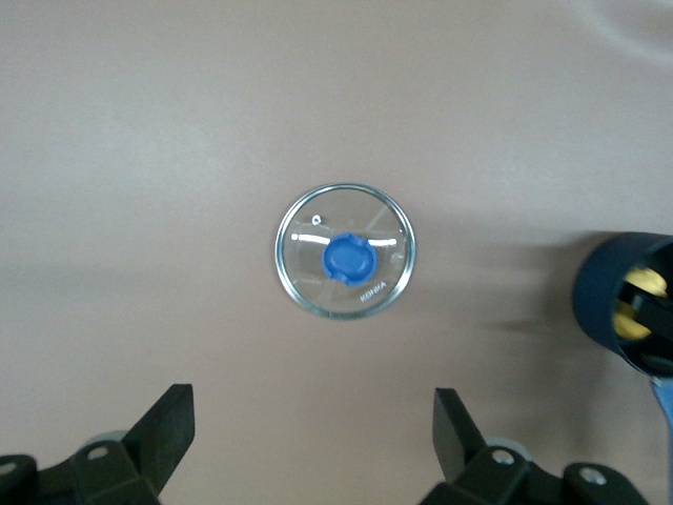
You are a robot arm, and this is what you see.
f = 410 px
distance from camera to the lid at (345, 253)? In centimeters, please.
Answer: 45.3 cm
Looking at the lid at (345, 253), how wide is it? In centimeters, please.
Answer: 17.3 cm
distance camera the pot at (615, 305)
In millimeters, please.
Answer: 493 mm
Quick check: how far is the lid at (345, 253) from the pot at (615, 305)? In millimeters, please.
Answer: 339 mm
